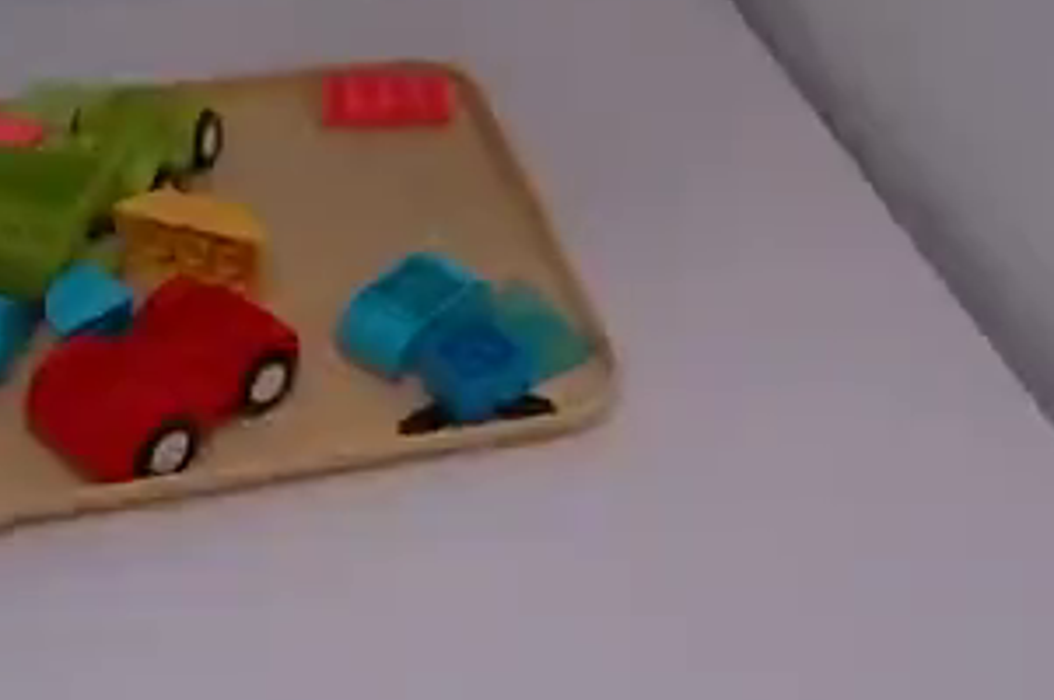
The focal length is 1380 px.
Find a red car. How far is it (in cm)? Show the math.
Pixel: (124, 407)
Edges: (55, 451), (265, 311)
Apparent size = sqrt((265 - 55)^2 + (451 - 311)^2) = 252 px
True size ≈ 9.2 cm
Depth = focal length * true size / apparent size = 1380 * 9.2 / 252 = 50.4 cm
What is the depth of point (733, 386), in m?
0.557
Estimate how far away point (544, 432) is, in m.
0.522
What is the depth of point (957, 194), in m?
0.646
